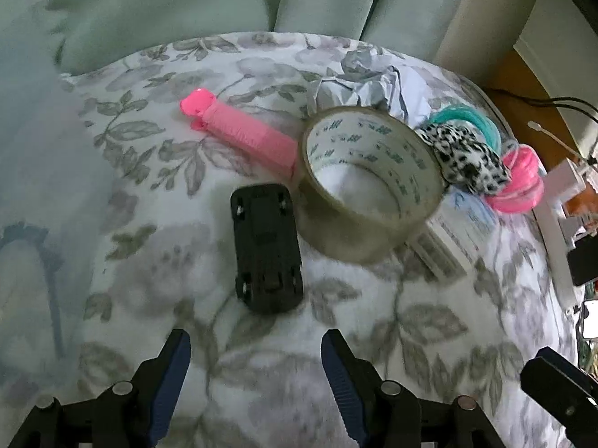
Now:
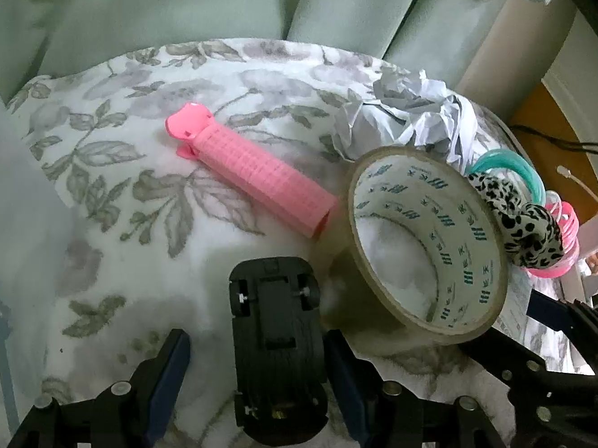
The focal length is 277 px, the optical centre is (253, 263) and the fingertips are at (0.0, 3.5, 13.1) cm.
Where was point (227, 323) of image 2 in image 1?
[230, 233]
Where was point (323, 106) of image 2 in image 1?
[305, 83]
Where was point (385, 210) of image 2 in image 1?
[350, 157]
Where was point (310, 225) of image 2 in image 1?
[288, 169]
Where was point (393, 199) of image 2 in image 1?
[354, 147]
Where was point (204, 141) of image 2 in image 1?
[210, 116]
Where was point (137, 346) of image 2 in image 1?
[166, 257]
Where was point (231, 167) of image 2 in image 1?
[229, 132]
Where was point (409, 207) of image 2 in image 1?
[368, 152]
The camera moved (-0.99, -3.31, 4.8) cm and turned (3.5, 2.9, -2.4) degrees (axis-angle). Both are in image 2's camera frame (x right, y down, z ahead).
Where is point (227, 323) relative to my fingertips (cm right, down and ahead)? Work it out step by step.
Same point in image 1: (230, 233)
Lens distortion: small
With the camera's turn undone = (230, 233) rotated by (-3.5, -2.9, 2.4) degrees = (217, 249)
Disparity in y = 249 - 323 = -74 px
Pixels from centre = 249 - 263 = -14 px
Depth = (focal length * move down - pixels from centre * move ahead) / disparity = (277 * (-3.31) - (-14) * 4.8) / (-74) = (-916.87 - (-67.2)) / (-74) = -849.67 / (-74) = 11.5 cm
Right of the camera = (x - centre x) * depth / focal length = (227 - 253) * 11.5 / 277 = -1.1 cm
Down from the camera = (y - centre y) * depth / focal length = (323 - 263) * 11.5 / 277 = 2.5 cm
Offset = (right, down, depth) - fingertips = (-1.1, 2.5, 11.5) - (0.0, 3.5, 13.1) = (-1.1, -1.0, -1.6) cm
Between the fingers? maybe
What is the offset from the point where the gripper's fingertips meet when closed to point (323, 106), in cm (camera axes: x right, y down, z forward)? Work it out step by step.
Same point in image 1: (305, 83)
Lens distortion: significant, but it mostly cancels in the depth
With the camera's turn undone = (305, 83) rotated by (-3.5, -2.9, 2.4) degrees = (296, 109)
Disparity in x = 296 - 323 = -27 px
Pixels from centre = 296 - 253 = 43 px
Depth = (focal length * move right - pixels from centre * move ahead) / disparity = (277 * (-0.99) - 43 * 4.8) / (-27) = (-274.23 - 206.4) / (-27) = -480.63 / (-27) = 17.8 cm
Right of the camera ~ 5.2 cm
Down from the camera ~ -11.8 cm
Offset = (right, down, depth) - fingertips = (5.2, -11.8, 17.8) - (0.0, 3.5, 13.1) = (5.2, -15.3, 4.7) cm
Between the fingers? no
